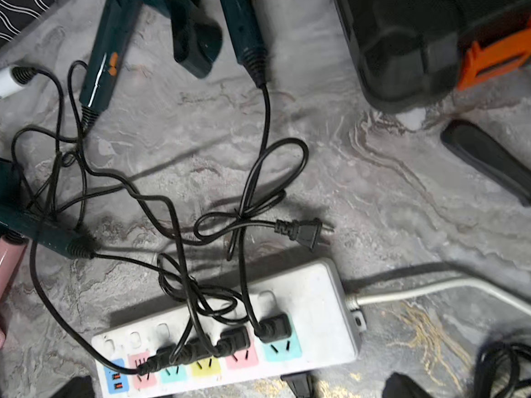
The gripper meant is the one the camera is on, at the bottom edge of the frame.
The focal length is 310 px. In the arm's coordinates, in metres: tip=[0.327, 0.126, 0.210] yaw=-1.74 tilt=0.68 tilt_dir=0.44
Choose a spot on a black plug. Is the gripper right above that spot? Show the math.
Black plug: pixel (299, 380)
Where the gripper would land: (332, 304)
Error right in the picture ≈ -0.031 m
Error up in the picture ≈ -0.066 m
Picture right, in the arm's axes = (cos(yaw), sin(yaw)) = (cos(-1.74), sin(-1.74)) = (-0.168, -0.986)
Picture up, in the arm's axes = (-sin(yaw), cos(yaw)) = (0.986, -0.168)
Move = error right * picture right + error up * picture up = -0.031 * (-0.168, -0.986) + (-0.066) * (0.986, -0.168) = (-0.060, 0.042) m
Goal = tip + move = (0.327, 0.126) + (-0.060, 0.042) = (0.267, 0.168) m
Distance to move = sqrt((-0.060)^2 + 0.042^2) = 0.073 m
Lined up (within 0.02 m)? 0.073 >= 0.02, so no
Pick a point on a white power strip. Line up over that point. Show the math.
White power strip: pixel (302, 293)
Where the gripper would land: (332, 304)
Error right in the picture ≈ -0.025 m
Error up in the picture ≈ 0.007 m
Picture right, in the arm's axes = (cos(yaw), sin(yaw)) = (cos(-1.74), sin(-1.74)) = (-0.168, -0.986)
Picture up, in the arm's axes = (-sin(yaw), cos(yaw)) = (0.986, -0.168)
Move = error right * picture right + error up * picture up = -0.025 * (-0.168, -0.986) + 0.007 * (0.986, -0.168) = (0.011, 0.023) m
Goal = tip + move = (0.327, 0.126) + (0.011, 0.023) = (0.338, 0.149) m
Distance to move = sqrt(0.011^2 + 0.023^2) = 0.025 m
Lined up to begin with (within 0.02 m)? 0.025 >= 0.02, so no
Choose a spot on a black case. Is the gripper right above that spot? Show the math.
Black case: pixel (417, 3)
Where the gripper would land: (332, 304)
Error right in the picture ≈ 0.063 m
Error up in the picture ≈ 0.180 m
Picture right, in the arm's axes = (cos(yaw), sin(yaw)) = (cos(-1.74), sin(-1.74)) = (-0.168, -0.986)
Picture up, in the arm's axes = (-sin(yaw), cos(yaw)) = (0.986, -0.168)
Move = error right * picture right + error up * picture up = 0.063 * (-0.168, -0.986) + 0.180 * (0.986, -0.168) = (0.167, -0.092) m
Goal = tip + move = (0.327, 0.126) + (0.167, -0.092) = (0.494, 0.034) m
Distance to move = sqrt(0.167^2 + (-0.092)^2) = 0.191 m
Lined up (within 0.02 m)? 0.191 >= 0.02, so no
